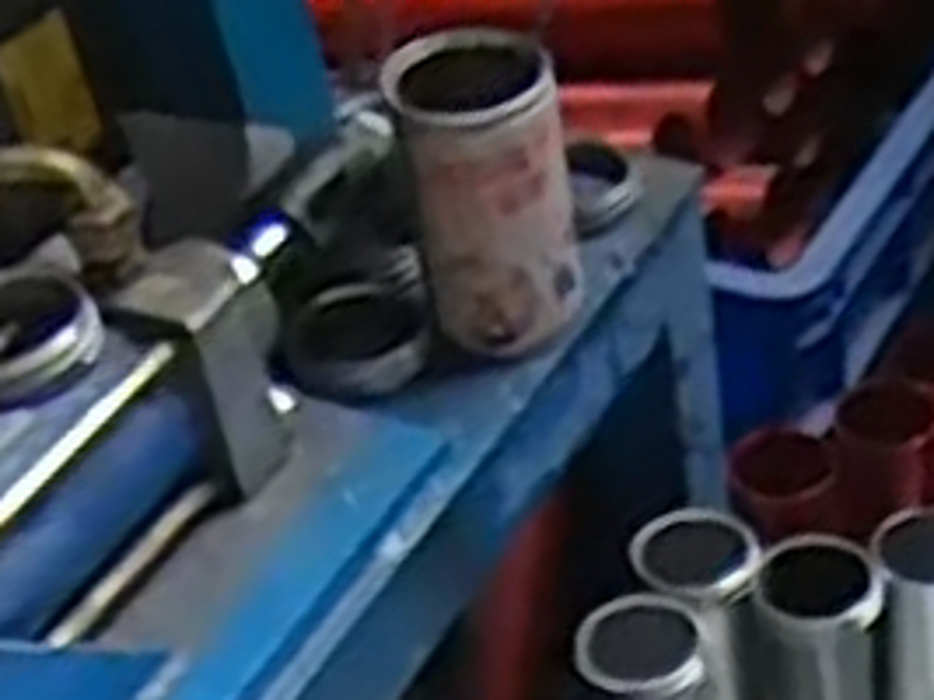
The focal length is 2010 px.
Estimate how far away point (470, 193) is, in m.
0.76
